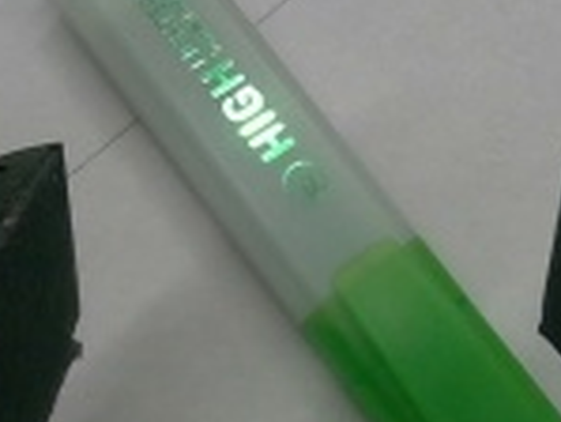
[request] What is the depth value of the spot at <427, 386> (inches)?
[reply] That's 4.7 in.
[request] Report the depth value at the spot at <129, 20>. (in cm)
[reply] 14.0 cm from the camera.
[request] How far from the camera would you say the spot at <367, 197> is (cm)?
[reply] Around 13.0 cm.
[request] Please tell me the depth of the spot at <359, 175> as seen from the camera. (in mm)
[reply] Somewhere near 132 mm.
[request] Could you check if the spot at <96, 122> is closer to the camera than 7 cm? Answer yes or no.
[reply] no
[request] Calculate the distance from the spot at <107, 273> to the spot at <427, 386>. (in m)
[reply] Best guess: 0.054 m.
